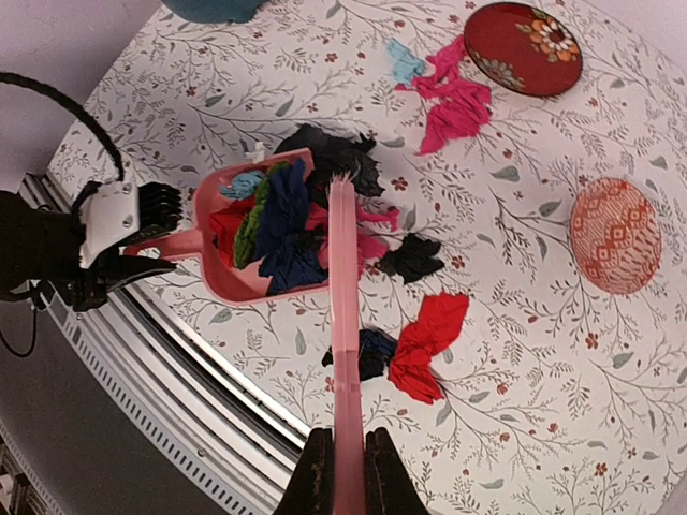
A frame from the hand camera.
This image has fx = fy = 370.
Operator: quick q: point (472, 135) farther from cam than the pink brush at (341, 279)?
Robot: yes
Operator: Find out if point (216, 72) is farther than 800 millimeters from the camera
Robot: no
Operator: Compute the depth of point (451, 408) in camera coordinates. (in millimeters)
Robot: 351
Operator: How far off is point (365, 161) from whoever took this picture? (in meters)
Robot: 0.375
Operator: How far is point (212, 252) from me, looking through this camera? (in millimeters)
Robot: 330
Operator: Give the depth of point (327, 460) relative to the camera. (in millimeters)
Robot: 80
